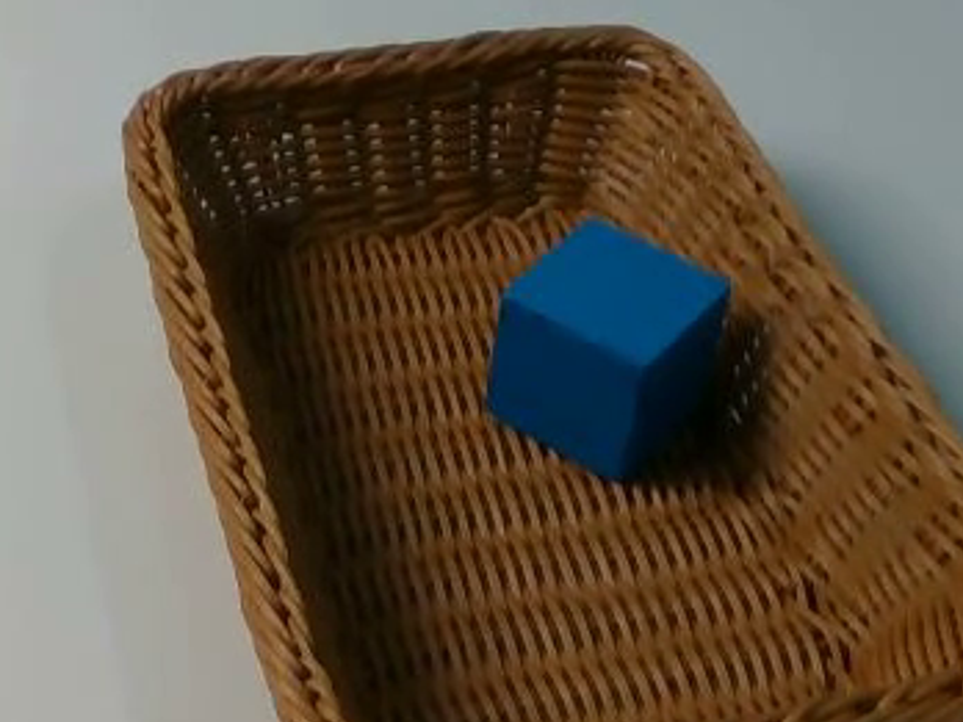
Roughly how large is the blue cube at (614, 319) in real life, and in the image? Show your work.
Physical span ~ 6.8 cm
Edge pixels: (551, 447), (651, 247)
Apparent span = sqrt((651 - 551)**2 + (447 - 247)**2) = 224 px
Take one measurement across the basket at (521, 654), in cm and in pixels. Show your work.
Physical span ~ 19.9 cm
Edge pixels: (218, 503), (874, 319)
Apparent span = sqrt((874 - 218)**2 + (503 - 319)**2) = 681 px
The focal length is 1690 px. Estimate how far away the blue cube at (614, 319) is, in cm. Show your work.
Depth = focal length * physical span / apparent span = 1690 * 6.8 / 224 = 51.3 cm
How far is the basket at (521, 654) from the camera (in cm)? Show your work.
Depth = focal length * physical span / apparent span = 1690 * 19.9 / 681 = 49.4 cm
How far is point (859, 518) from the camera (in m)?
0.483
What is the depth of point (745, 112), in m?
0.678
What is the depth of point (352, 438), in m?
0.538
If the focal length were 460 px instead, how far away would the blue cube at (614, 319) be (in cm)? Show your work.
Depth = focal length * physical span / apparent span = 460 * 6.8 / 224 = 14.0 cm
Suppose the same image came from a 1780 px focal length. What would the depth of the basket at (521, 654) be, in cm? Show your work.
Depth = focal length * physical span / apparent span = 1780 * 19.9 / 681 = 52.0 cm
